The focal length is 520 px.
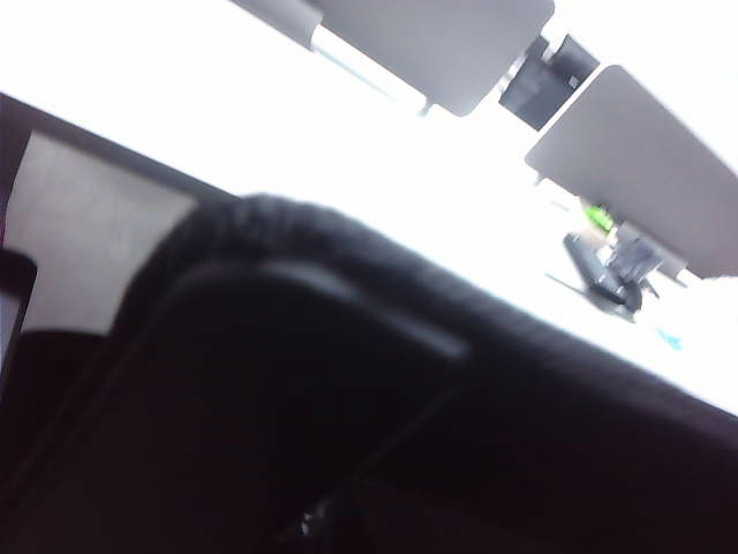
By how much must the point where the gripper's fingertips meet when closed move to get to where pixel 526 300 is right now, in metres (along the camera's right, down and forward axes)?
(0.220, -0.006, 0.654)

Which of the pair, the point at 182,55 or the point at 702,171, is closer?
the point at 182,55

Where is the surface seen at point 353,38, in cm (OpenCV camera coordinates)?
(-5.2, -49.0, 107.4)

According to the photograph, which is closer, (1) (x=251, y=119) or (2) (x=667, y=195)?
(1) (x=251, y=119)

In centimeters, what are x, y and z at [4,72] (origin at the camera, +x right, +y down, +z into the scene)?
(-28.6, -15.7, 39.8)

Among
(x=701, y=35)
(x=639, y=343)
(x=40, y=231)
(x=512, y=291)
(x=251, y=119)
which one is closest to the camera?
(x=251, y=119)

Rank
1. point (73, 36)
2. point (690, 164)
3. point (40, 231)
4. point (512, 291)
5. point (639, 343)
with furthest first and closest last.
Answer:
point (690, 164), point (40, 231), point (639, 343), point (512, 291), point (73, 36)

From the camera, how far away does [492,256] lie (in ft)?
2.616

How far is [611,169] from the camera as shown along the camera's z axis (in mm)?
1413

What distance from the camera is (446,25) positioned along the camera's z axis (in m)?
1.083

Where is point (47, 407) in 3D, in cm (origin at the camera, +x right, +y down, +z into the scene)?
(-31.8, 12.4, 50.5)

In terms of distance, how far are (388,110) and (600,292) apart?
522 millimetres

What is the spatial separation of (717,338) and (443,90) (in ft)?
2.925

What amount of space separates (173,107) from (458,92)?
82.1 centimetres

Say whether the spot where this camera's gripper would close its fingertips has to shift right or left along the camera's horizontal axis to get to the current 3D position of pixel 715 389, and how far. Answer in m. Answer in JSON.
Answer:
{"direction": "right", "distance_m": 0.673}

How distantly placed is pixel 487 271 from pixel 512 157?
816 mm

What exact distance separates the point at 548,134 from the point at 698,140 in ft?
1.440

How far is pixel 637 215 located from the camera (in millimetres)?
1547

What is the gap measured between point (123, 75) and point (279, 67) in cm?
33.6

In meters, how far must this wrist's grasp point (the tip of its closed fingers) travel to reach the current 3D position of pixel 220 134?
0.507

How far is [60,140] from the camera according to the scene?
41.6 cm

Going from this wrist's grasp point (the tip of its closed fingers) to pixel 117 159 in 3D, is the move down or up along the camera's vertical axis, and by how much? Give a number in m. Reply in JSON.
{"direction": "up", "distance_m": 0.136}

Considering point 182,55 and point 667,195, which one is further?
point 667,195

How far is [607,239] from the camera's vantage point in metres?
1.255

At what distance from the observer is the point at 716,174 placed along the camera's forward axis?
1497 millimetres

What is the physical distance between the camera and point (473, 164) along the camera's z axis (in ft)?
3.750

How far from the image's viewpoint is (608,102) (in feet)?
4.171
